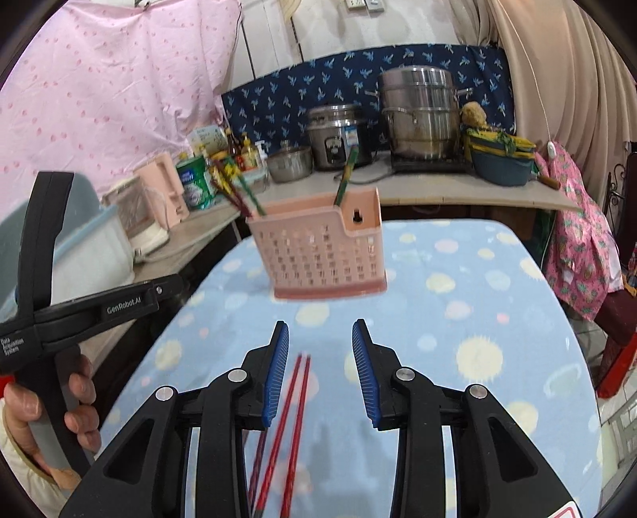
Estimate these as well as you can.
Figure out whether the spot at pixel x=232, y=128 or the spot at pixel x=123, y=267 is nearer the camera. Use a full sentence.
Of the spot at pixel x=123, y=267 and the spot at pixel x=232, y=128, the one in front from the camera's view is the spot at pixel x=123, y=267.
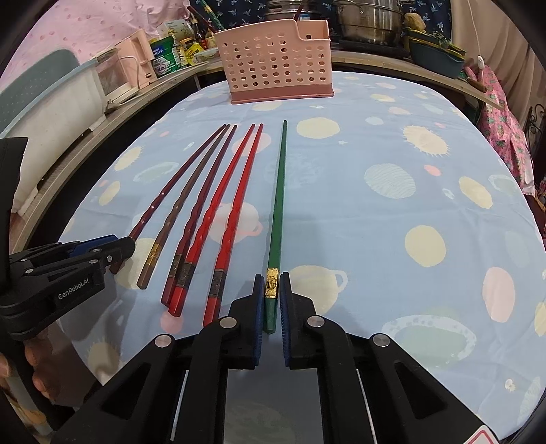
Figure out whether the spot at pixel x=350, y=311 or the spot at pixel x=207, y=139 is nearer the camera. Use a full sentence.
Of the spot at pixel x=207, y=139 and the spot at pixel x=350, y=311, the one in front from the camera's view is the spot at pixel x=350, y=311.
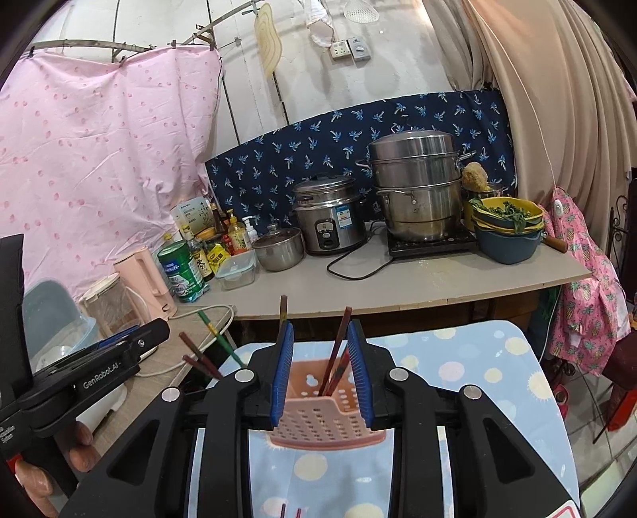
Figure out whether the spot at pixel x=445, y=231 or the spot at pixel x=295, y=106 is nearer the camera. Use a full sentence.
Of the spot at pixel x=295, y=106 and the spot at pixel x=445, y=231, the one in front from the camera's view is the spot at pixel x=445, y=231.
